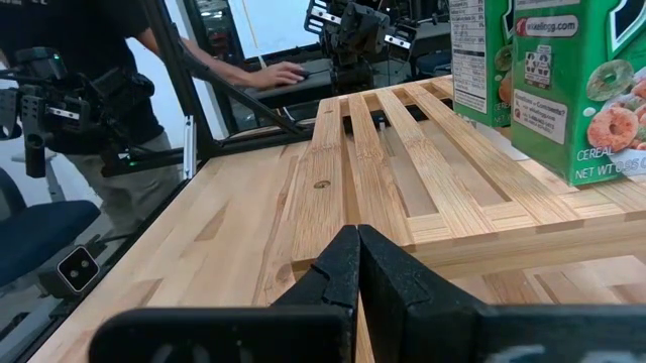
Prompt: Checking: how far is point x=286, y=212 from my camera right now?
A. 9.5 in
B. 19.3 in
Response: B

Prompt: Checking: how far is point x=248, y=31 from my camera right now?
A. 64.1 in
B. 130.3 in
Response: B

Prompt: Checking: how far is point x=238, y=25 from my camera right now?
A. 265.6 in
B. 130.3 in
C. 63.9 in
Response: B

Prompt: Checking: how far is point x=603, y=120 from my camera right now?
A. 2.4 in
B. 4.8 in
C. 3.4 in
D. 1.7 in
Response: B

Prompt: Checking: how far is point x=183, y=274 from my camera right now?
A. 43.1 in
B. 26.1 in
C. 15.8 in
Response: C

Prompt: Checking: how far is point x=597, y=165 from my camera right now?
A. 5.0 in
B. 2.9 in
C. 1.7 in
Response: A

